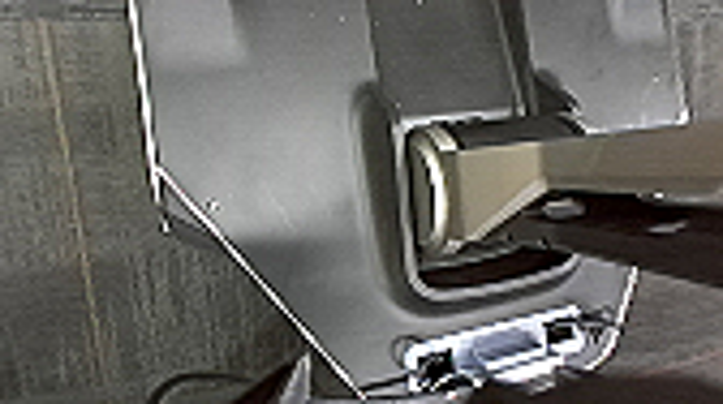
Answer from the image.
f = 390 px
How far back is the surface at 419,83 relative to the surface at 402,139, as seen by the camera?
[A] 32 mm
[B] 51 mm
[C] 81 mm
Answer: [C]
What is the depth value of the surface at 182,178?
[A] 770 mm
[B] 355 mm
[C] 3621 mm
[D] 1670 mm
Answer: [B]
Camera distance of the surface at 583,294?
[A] 303 mm
[B] 460 mm
Answer: [B]
